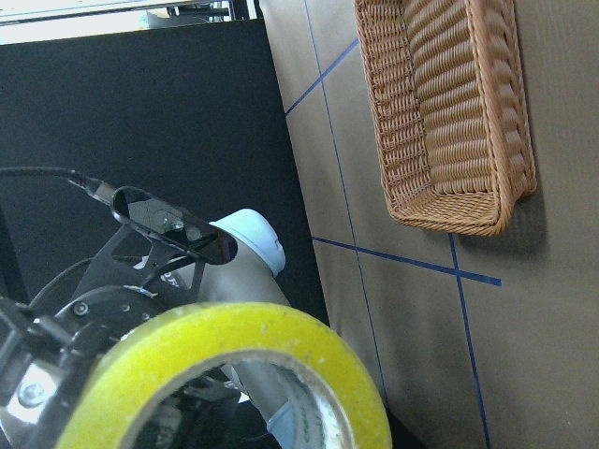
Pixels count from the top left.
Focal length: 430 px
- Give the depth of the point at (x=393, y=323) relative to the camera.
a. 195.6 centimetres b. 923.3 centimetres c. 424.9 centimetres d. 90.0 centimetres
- d. 90.0 centimetres
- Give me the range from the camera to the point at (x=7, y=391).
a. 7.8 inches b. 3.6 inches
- a. 7.8 inches
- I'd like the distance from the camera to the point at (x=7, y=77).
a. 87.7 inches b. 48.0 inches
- b. 48.0 inches
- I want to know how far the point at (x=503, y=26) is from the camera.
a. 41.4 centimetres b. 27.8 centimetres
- a. 41.4 centimetres
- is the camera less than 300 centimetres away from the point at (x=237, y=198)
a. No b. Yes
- b. Yes
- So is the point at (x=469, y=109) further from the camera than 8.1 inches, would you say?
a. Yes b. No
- a. Yes
